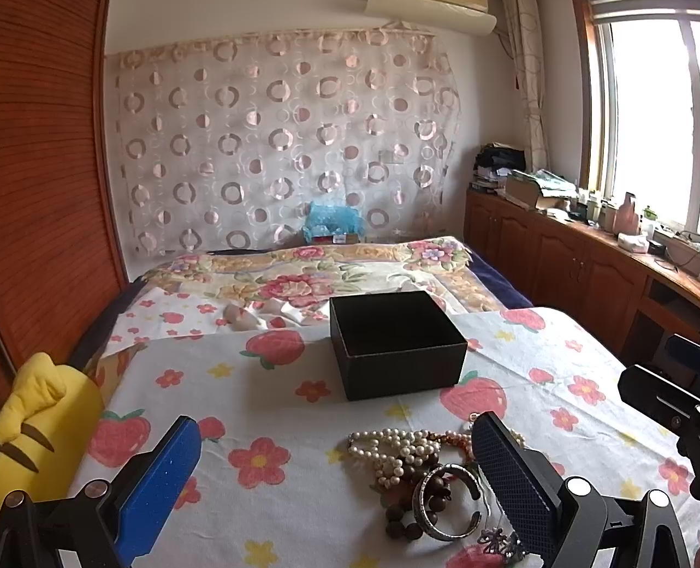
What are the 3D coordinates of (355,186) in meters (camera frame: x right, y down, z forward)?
(0.037, -0.649, 2.163)

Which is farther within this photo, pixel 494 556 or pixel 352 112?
pixel 352 112

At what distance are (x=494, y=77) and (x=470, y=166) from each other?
741 millimetres

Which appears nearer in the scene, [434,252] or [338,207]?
[434,252]

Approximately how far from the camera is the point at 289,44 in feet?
5.511

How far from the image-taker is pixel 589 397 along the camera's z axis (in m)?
0.311

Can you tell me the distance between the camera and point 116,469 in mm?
218

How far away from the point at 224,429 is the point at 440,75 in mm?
2367

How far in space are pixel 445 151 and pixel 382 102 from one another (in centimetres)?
53.7

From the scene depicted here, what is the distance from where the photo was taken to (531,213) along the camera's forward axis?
1.644 meters

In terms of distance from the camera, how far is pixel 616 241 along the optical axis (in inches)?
47.01

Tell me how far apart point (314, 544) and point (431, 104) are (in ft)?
7.674

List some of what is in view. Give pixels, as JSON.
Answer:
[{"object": "yellow plush toy", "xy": [37, 432]}, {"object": "wooden wardrobe", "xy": [10, 170]}]

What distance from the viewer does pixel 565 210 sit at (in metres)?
1.579

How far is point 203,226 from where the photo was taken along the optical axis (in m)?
2.035

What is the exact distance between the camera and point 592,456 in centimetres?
23.5

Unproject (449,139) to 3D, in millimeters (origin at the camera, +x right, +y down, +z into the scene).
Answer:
(678, -1003, 2088)

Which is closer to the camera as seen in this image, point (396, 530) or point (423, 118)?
point (396, 530)
